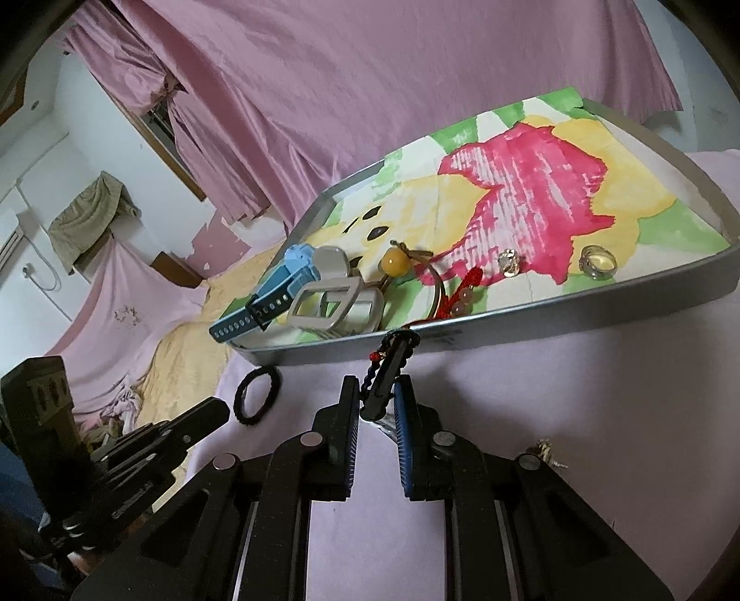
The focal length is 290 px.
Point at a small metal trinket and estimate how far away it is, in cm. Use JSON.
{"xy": [509, 259], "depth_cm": 13.8}
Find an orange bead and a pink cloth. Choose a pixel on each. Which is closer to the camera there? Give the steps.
Orange bead: pixel (394, 264), depth ≈ 17.1 cm
Pink cloth: pixel (312, 90), depth ≈ 68.6 cm
Depths: 17.1 < 68.6
Answer: orange bead
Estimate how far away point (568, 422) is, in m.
0.084
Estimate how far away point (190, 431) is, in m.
0.142
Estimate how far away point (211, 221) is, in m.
1.599
